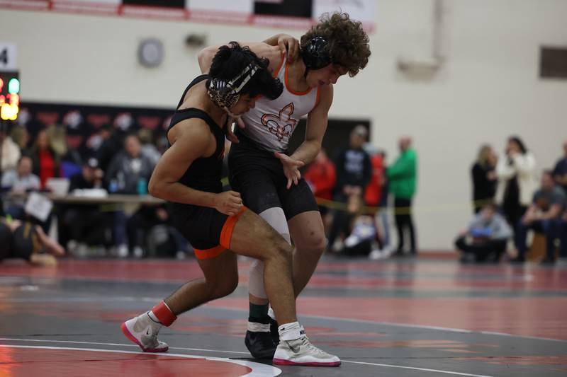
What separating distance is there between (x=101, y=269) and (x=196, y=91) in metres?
7.87

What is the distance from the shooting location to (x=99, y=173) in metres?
16.3

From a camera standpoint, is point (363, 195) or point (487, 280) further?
point (363, 195)

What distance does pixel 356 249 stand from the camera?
17.5 metres

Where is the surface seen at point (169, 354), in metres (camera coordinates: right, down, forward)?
(-0.53, 0.77, 5.06)

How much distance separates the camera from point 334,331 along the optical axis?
646cm

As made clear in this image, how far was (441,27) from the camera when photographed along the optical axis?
21891 millimetres

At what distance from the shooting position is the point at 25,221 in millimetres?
14562

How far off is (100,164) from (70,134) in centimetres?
290

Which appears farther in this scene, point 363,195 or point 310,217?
point 363,195

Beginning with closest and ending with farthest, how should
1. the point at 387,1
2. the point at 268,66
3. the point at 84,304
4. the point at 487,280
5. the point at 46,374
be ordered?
the point at 46,374 → the point at 268,66 → the point at 84,304 → the point at 487,280 → the point at 387,1

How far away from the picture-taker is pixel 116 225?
1616 cm

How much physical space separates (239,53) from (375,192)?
1385 centimetres

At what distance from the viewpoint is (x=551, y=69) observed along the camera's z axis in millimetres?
22641

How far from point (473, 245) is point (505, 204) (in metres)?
1.28

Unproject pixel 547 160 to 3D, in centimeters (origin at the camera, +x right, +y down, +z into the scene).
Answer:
(547, -57, 2255)

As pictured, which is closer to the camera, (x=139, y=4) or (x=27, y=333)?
(x=27, y=333)

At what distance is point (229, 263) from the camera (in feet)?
16.8

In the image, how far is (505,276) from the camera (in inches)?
517

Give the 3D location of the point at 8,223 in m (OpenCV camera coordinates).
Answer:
(-3.17, 0.40, 12.52)

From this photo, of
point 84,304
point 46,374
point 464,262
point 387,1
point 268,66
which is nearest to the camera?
point 46,374

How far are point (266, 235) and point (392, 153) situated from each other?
675 inches

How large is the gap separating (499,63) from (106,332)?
1760cm
